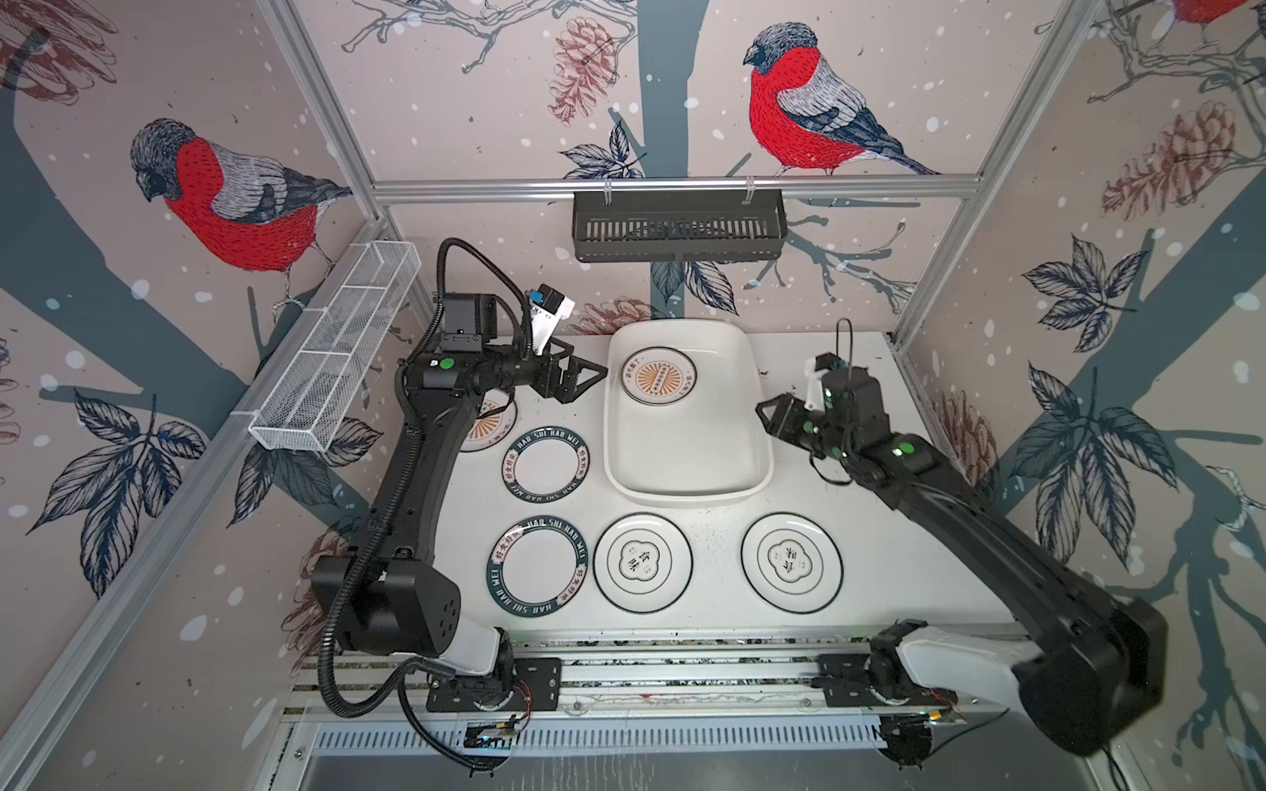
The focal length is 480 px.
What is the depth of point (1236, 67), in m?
0.527
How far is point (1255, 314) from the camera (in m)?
0.513
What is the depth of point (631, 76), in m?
0.825
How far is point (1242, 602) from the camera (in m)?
0.542
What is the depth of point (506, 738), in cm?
71.5
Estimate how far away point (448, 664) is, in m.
0.562
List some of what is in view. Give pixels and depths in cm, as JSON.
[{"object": "black hanging wire basket", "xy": [610, 227], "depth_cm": 95.6}, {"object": "horizontal aluminium frame bar", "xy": [389, 190], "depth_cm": 93.5}]
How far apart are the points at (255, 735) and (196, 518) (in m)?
0.369
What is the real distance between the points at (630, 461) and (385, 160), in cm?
76.1
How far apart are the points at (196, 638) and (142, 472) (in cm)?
22.6
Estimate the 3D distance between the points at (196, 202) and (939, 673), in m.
1.103
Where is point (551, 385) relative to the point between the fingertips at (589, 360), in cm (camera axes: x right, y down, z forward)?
-4.1, 4.0, -8.9
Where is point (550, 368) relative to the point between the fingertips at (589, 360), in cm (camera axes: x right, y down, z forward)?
-3.9, 1.5, -10.2
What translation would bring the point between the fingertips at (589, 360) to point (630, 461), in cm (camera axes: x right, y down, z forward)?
5.7, 20.1, 24.4
